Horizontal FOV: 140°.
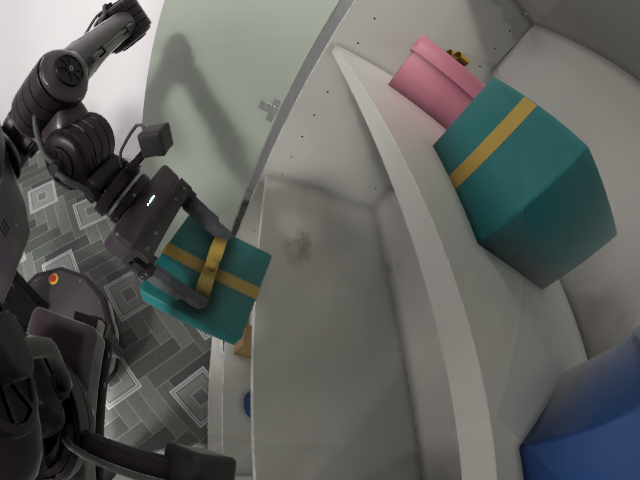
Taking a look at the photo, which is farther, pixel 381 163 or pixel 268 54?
pixel 381 163

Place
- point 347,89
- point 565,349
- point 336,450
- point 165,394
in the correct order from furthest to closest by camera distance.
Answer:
point 165,394
point 347,89
point 336,450
point 565,349

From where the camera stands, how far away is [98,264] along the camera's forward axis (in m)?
0.985

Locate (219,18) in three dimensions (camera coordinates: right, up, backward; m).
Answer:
(-0.213, 0.469, -0.383)

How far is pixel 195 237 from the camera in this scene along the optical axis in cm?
33.1

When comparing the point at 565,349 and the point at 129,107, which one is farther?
the point at 129,107

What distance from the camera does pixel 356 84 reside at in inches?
10.58

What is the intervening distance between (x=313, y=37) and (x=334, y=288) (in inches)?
20.54

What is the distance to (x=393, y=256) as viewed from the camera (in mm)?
662

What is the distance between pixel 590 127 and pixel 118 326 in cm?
153.1

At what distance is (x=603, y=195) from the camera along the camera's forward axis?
0.099 m

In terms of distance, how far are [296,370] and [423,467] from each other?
359mm

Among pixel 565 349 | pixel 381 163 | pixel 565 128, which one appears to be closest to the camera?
pixel 565 128

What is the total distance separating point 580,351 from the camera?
186mm

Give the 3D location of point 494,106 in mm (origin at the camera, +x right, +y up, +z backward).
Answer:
(143, 109, -161)

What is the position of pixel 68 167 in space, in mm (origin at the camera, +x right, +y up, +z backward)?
(-231, 67, -153)

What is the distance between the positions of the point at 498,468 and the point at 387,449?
0.454 meters

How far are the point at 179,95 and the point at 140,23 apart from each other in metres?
0.274

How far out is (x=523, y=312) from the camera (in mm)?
135

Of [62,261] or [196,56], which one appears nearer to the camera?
[196,56]

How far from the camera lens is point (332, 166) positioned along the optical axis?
66.5 cm

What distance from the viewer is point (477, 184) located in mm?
163

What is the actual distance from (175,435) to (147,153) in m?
1.167
